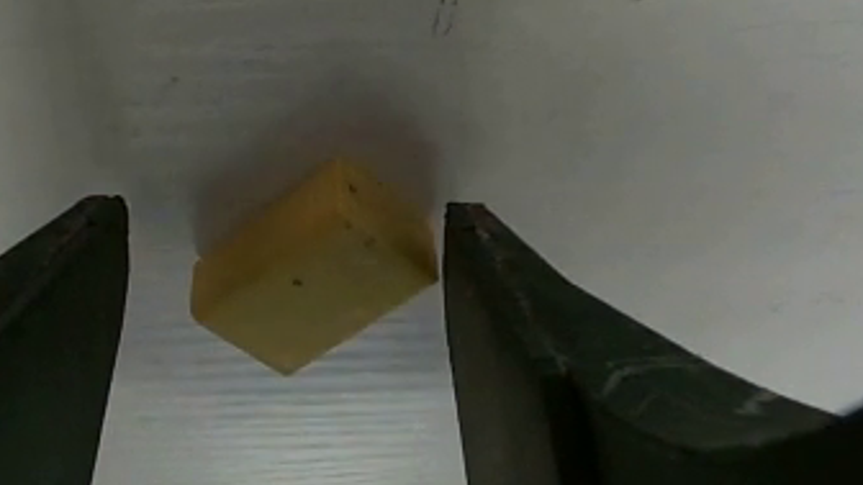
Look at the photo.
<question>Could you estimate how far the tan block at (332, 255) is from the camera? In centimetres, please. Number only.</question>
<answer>14.7</answer>
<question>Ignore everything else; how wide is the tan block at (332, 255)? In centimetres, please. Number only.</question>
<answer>2.4</answer>
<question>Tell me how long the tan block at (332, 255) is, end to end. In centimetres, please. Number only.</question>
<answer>3.5</answer>
